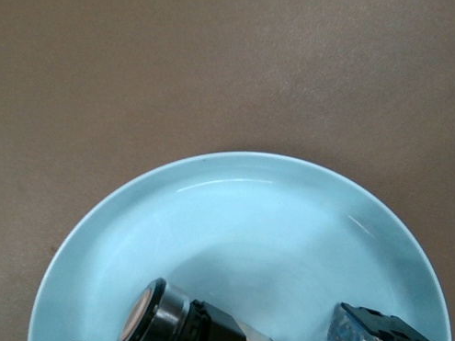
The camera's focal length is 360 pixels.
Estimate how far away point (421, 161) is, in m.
0.166
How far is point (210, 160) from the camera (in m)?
0.147
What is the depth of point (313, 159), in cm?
16.7
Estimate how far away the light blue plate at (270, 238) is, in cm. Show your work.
True size ≈ 17.2 cm
Edges: (39, 292), (441, 292)
Size in pixels = 441 − 39 = 402 px
Distance from the camera = focal length × true size / size in pixels = 360 × 17.2 / 402 = 15.4 cm
